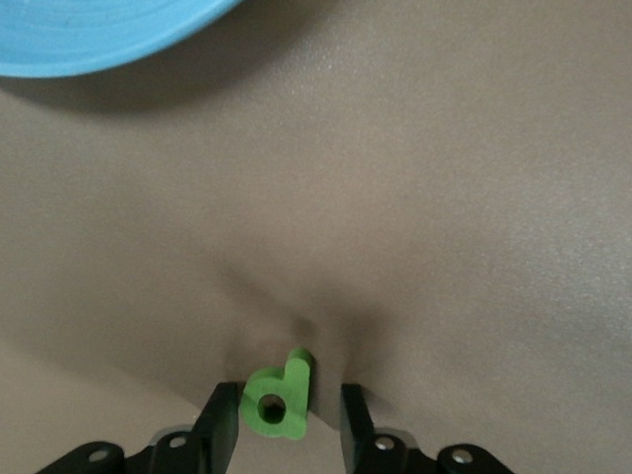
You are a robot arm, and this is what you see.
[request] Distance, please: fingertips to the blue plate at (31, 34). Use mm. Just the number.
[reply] 151
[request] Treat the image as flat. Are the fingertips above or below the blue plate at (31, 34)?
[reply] below
